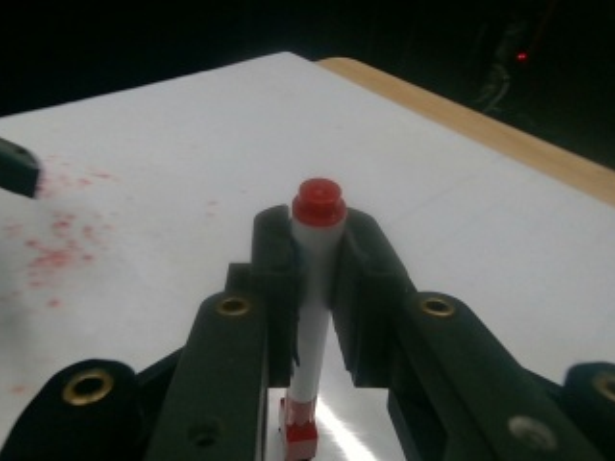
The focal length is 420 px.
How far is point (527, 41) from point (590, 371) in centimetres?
191.8

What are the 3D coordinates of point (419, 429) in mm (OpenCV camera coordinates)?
(17, 31, 67)

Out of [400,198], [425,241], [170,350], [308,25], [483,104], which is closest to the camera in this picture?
[170,350]

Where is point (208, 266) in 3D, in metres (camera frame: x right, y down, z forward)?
(-0.055, 0.020, 0.227)

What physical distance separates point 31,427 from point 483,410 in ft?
0.177

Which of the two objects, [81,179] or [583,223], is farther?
[583,223]

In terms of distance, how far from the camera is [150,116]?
0.346 meters

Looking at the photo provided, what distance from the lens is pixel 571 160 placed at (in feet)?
1.301

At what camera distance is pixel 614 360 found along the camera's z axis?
0.694 ft

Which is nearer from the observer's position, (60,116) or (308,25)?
(60,116)

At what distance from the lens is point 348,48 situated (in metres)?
1.282

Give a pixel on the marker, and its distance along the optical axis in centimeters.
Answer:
(312, 279), 9.2 centimeters

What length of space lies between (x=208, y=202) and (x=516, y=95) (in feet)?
5.798

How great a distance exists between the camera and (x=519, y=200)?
30.7 cm

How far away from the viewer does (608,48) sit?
1.444 metres

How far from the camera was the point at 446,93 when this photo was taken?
5.023 ft

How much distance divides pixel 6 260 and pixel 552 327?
289 millimetres

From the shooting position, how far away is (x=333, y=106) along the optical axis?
1.284 ft
